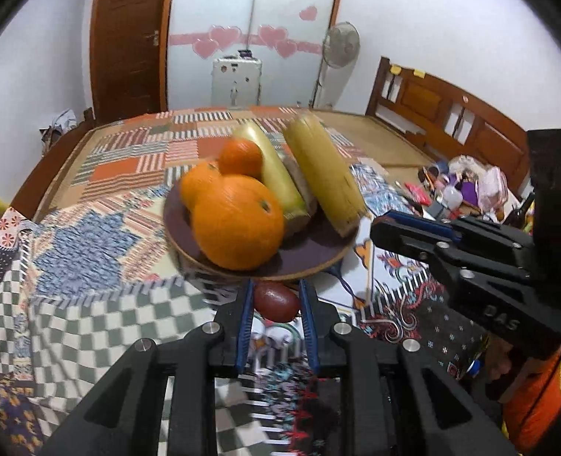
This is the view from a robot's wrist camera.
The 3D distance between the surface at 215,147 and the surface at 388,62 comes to 144.5cm.
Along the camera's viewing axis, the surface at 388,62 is 119.9cm out.
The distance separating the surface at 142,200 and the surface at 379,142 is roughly 121.1cm.
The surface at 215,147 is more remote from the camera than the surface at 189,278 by 57.5cm.
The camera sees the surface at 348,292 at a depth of 18.3cm.
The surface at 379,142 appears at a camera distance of 111.1cm.
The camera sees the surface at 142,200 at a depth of 23.9cm.
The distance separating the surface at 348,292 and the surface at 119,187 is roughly 65.5cm.
